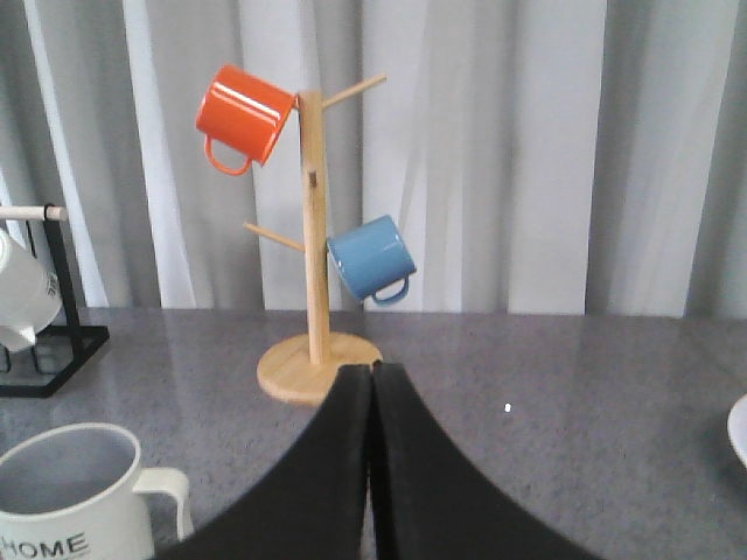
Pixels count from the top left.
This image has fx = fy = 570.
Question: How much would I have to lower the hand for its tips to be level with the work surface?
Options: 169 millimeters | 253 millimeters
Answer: 253 millimeters

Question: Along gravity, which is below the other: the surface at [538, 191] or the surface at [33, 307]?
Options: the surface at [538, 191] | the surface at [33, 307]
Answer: the surface at [33, 307]

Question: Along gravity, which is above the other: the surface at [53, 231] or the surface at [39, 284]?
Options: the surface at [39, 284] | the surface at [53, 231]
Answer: the surface at [53, 231]

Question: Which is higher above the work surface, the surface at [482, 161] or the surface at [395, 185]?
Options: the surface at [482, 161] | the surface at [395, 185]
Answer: the surface at [482, 161]

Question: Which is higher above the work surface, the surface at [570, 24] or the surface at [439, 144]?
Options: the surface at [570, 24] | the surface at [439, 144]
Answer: the surface at [570, 24]

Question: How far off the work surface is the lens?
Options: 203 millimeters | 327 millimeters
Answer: 327 millimeters

